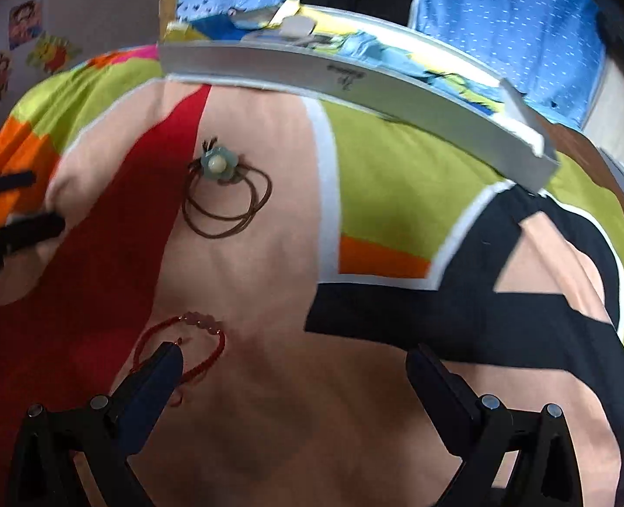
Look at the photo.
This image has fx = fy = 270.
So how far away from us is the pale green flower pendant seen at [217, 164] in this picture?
16 centimeters
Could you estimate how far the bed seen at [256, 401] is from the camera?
11 centimeters
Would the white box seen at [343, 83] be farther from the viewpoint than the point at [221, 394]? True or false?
true
